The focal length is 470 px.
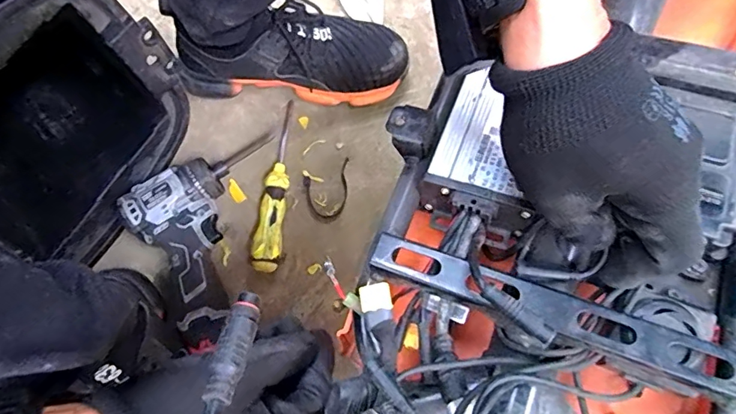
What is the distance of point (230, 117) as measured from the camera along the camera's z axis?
58.0 cm

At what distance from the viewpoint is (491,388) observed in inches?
9.38

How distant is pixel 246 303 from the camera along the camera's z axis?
0.712 ft

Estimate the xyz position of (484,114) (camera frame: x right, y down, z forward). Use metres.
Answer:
(0.075, -0.059, 0.306)

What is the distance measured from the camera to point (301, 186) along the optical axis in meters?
0.546

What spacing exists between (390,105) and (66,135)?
0.378m

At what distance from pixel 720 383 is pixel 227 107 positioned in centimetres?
53.5

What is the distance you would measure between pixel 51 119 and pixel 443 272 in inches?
20.46

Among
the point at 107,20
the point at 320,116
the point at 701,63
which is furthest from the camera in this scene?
the point at 320,116

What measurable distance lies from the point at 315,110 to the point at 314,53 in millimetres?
79

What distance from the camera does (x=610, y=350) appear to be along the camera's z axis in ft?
0.797

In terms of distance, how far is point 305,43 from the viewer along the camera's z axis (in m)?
0.511

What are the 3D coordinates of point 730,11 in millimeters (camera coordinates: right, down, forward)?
(330, -178, 431)

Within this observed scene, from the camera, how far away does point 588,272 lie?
0.885 feet

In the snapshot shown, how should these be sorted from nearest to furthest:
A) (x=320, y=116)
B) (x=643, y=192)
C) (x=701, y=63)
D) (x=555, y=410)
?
(x=643, y=192), (x=555, y=410), (x=701, y=63), (x=320, y=116)

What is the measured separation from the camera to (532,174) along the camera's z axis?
0.719 feet

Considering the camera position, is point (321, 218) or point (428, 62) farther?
point (428, 62)

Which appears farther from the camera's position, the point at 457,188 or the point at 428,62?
the point at 428,62

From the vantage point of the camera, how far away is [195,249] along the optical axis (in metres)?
0.489

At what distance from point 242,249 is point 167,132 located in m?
0.163

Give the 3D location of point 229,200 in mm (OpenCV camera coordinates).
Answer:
(-160, -8, 547)

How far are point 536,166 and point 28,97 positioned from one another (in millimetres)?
599

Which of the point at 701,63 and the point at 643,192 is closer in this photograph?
the point at 643,192
